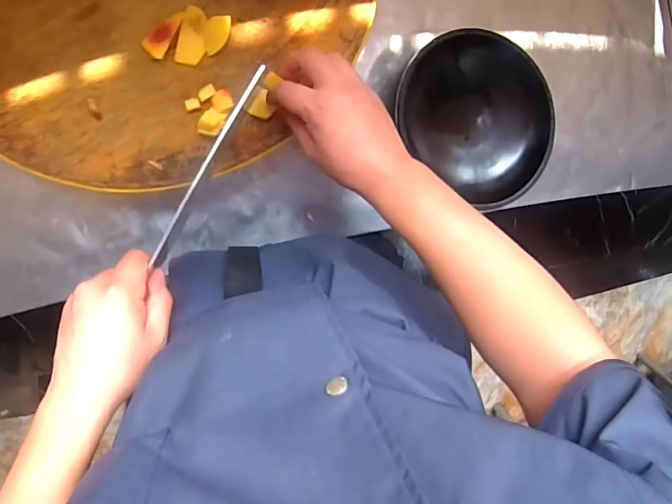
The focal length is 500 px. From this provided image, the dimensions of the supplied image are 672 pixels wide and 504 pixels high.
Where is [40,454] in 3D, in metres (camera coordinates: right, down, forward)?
(-0.214, 0.147, 0.296)

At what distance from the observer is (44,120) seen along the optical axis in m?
0.421

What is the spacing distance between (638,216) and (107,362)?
1.958 meters

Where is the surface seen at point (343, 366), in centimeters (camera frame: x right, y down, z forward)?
(0.5, 6.2, 27.0)

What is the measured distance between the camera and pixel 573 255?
1713mm

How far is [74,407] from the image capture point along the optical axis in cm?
30.9

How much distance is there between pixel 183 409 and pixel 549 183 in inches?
23.42

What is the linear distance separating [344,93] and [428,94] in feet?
0.669

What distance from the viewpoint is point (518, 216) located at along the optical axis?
1588 mm

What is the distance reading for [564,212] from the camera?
1649 millimetres

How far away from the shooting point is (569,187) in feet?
2.240

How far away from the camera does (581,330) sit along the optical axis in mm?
353

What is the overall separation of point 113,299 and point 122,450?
0.111 meters

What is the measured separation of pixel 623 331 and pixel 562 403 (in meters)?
1.914

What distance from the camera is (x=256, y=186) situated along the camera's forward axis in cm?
57.6

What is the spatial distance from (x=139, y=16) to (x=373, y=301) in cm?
34.9

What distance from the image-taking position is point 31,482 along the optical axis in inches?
11.33

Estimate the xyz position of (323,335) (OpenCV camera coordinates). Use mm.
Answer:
(-7, 47, 281)
